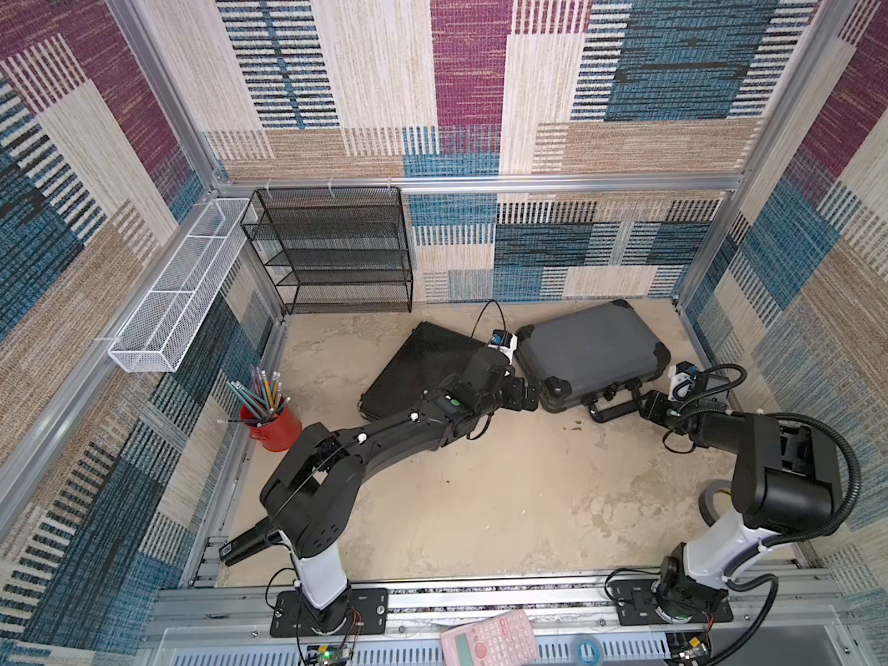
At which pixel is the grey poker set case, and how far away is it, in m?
(595, 350), 0.992 m
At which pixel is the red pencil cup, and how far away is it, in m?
(283, 426), 0.991 m
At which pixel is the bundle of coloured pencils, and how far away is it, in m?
(270, 402), 0.902 m
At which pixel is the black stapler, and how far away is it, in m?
(256, 539), 0.797 m
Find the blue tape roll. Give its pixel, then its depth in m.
(589, 651), 0.712 m
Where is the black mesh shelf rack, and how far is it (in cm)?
(321, 250), 111.3 cm
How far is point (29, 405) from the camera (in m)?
0.548
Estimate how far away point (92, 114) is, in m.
0.649
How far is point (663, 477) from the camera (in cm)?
90.1
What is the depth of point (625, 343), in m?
1.015
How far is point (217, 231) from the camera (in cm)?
91.7
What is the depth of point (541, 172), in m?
0.959
